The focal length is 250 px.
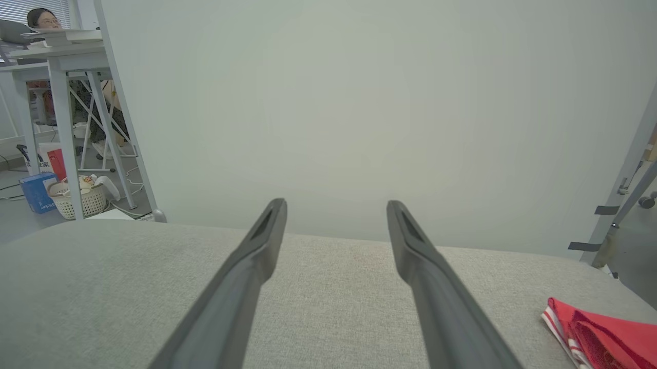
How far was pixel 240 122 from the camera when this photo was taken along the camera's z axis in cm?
57.6

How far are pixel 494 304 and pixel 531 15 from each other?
0.44 m

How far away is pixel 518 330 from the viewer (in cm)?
25.4

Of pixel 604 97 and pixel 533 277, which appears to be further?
pixel 604 97

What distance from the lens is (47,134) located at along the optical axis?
2089 millimetres

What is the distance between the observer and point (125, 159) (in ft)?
6.54

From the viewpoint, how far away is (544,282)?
0.32 metres

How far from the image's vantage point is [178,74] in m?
0.57

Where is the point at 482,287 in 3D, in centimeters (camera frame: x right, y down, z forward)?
(19.4, 12.9, 31.2)

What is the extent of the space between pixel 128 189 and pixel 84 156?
1.00m

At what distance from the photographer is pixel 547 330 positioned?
254 millimetres

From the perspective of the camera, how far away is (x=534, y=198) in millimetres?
485

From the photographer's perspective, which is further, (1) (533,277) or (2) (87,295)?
(1) (533,277)

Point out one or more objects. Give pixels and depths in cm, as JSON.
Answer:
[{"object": "garment", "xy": [603, 332], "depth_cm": 20.6}]

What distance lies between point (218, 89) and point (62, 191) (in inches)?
47.44

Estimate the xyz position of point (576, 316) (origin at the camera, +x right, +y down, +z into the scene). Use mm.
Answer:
(239, 128, 230)

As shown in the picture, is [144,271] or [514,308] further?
[144,271]

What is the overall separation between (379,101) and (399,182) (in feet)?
0.57
